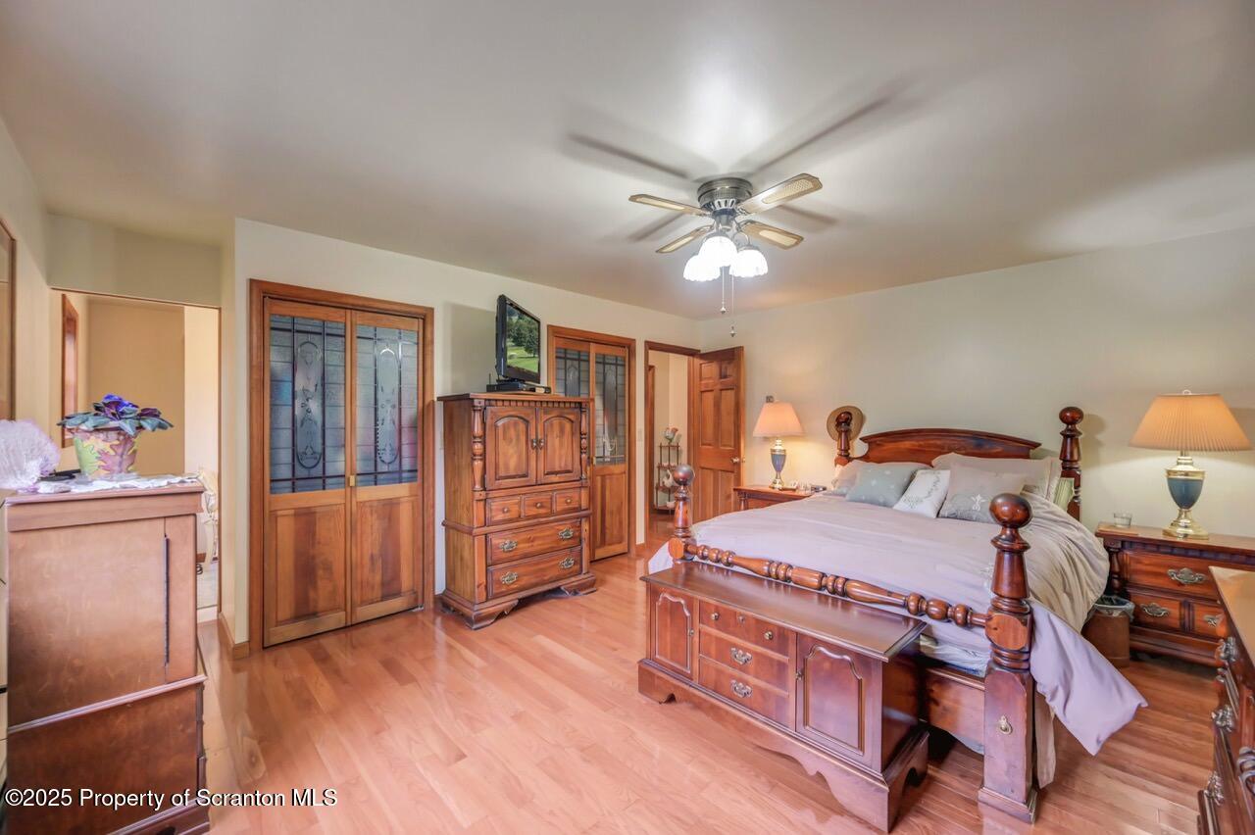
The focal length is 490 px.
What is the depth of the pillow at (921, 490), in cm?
322.0
